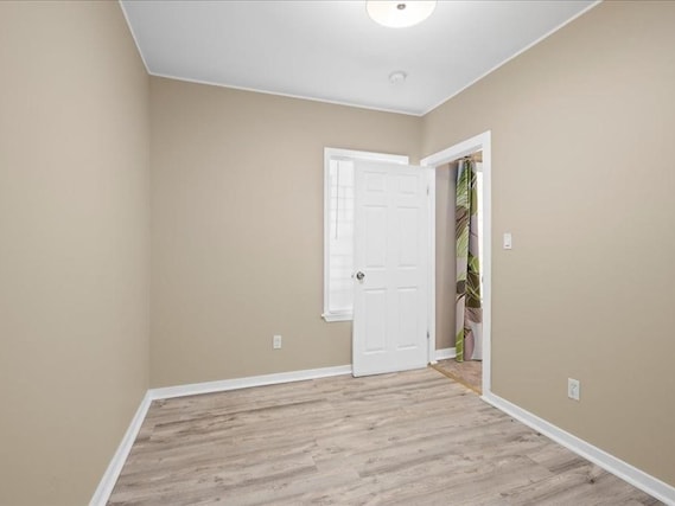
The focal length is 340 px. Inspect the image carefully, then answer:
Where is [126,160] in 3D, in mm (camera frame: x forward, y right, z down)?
(2203, -1325, -583)

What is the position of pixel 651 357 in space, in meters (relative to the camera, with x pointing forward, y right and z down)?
(1.71, 1.63, 0.54)

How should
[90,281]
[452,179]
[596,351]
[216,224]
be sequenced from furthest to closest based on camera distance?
[452,179]
[216,224]
[596,351]
[90,281]

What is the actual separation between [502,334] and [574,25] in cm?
216

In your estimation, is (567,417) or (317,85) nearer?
(567,417)

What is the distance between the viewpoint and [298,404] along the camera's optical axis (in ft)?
9.07

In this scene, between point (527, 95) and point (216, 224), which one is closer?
point (527, 95)

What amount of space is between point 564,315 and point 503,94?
1722mm

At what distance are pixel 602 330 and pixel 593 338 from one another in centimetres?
8

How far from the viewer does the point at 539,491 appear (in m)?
1.73

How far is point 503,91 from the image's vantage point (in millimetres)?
2620

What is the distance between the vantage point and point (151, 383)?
9.54 feet

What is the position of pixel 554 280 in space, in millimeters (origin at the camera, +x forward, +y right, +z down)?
(2238, 1462, 183)

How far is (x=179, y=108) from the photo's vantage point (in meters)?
2.96

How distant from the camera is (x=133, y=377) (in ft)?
7.82

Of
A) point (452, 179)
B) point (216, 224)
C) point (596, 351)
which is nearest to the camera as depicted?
point (596, 351)

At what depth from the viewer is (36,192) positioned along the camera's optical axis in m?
1.14

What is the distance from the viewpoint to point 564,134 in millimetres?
2163

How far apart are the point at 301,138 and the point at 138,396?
2529 millimetres

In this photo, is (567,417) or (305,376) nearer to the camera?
(567,417)

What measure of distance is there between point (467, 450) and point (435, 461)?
25 cm

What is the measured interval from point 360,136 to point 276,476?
2.97m

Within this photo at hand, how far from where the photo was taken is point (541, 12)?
2.04m
